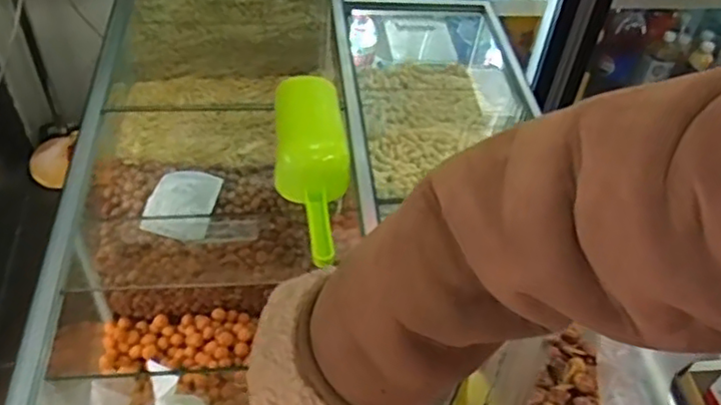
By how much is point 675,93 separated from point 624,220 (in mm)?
52

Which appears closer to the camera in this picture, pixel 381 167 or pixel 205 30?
pixel 205 30

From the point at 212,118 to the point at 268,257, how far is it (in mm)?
218

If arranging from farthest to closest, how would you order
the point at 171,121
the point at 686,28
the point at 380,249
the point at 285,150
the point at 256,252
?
the point at 686,28
the point at 171,121
the point at 256,252
the point at 285,150
the point at 380,249

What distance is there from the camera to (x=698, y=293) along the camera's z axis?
0.243 metres

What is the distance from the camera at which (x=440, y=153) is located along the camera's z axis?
1054 millimetres

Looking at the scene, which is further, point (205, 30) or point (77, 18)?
point (77, 18)

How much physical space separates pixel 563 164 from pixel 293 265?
50.0 cm

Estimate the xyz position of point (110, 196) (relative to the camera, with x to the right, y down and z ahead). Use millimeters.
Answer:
(-283, -6, 741)

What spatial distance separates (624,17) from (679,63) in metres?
0.223

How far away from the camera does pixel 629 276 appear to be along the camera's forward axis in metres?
0.267

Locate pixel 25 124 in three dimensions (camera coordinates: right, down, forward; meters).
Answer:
(-0.867, -0.201, 1.693)

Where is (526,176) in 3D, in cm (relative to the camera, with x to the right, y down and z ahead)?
(7.4, -1.1, 29.3)

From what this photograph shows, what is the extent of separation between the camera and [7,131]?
1.663 metres

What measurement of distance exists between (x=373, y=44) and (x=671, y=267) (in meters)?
1.475

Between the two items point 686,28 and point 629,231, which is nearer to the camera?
point 629,231

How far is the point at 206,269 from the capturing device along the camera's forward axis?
0.721 metres

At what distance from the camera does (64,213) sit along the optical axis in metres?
0.604

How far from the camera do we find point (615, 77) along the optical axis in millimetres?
1710

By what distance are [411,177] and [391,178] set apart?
35 mm

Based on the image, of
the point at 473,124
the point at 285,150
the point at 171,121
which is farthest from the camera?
the point at 473,124

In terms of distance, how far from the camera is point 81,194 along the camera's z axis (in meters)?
0.616

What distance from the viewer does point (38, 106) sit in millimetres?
1697
